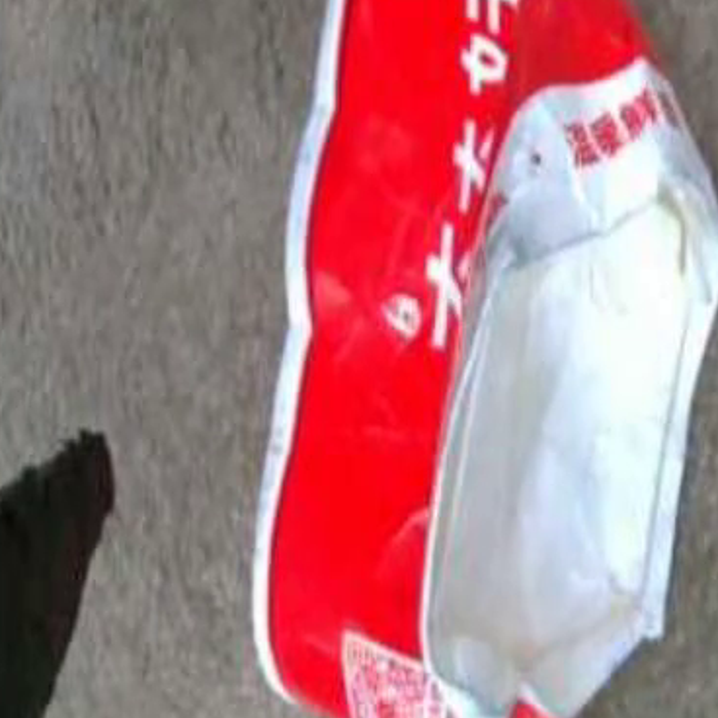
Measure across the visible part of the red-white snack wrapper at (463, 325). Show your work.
Real size ≈ 10.0 cm
Opposite edges: (288, 292), (696, 370)
Size in the image = sqrt((696 - 288)^2 + (370 - 292)^2) = 415 px
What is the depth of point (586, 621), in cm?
21.6
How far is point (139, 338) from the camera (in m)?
0.288
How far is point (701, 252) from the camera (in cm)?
20.5
